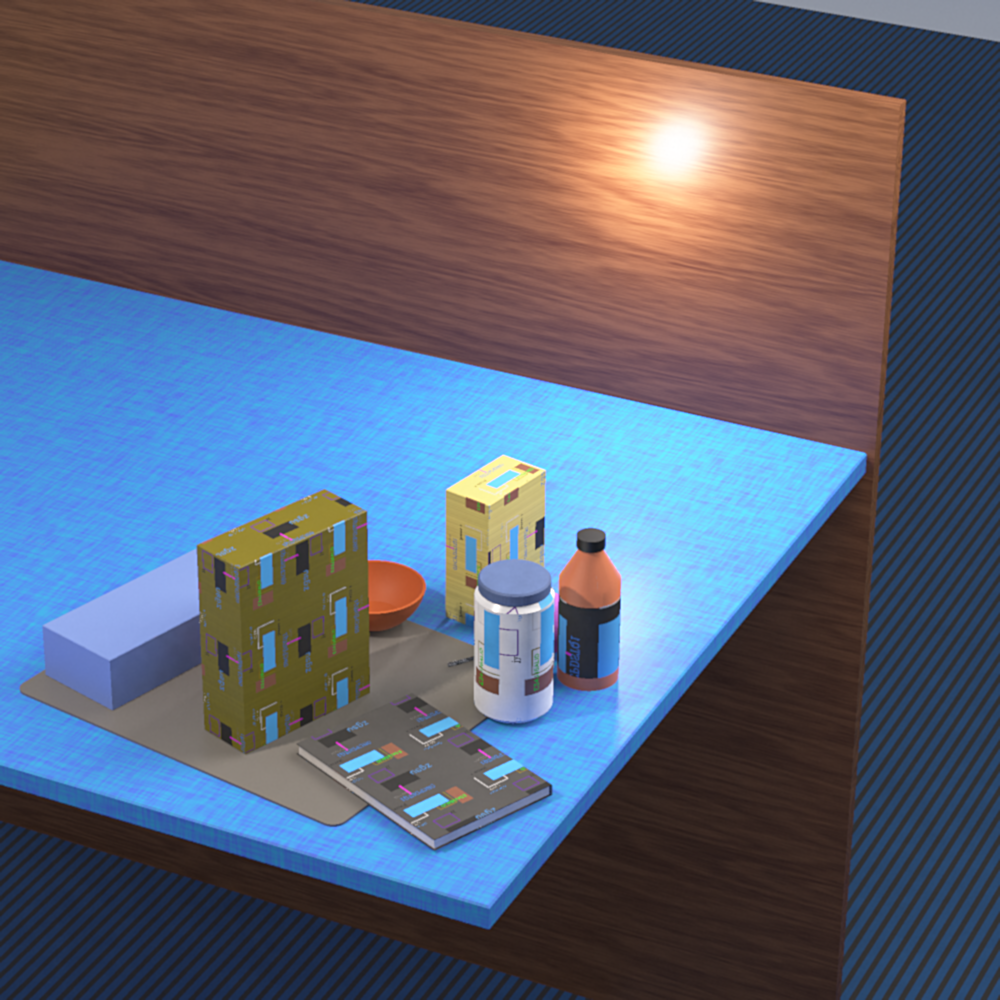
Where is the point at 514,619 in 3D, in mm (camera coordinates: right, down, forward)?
(14, 118, 3150)

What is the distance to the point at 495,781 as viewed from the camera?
3.100 metres

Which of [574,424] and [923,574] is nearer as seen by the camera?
[574,424]

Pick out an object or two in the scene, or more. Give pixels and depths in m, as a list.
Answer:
- box (129, 636): 3.242 m

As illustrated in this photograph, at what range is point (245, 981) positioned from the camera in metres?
4.331

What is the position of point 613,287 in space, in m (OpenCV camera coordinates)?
(0.135, -0.252, 3.794)

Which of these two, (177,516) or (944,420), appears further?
(944,420)

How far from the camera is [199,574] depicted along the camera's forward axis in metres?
3.112

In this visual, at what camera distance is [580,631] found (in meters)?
3.243

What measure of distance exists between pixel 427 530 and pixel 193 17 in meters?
0.760

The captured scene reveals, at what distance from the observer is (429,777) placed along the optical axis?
10.188 feet

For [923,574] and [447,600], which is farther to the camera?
[923,574]

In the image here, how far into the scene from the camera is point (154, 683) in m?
3.265

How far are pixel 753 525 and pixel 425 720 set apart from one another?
0.563 metres

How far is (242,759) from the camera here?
3.154m

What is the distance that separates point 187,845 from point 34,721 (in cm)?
132.4

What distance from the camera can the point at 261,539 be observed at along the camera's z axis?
3.107 m

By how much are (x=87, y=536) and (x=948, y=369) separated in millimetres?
2778
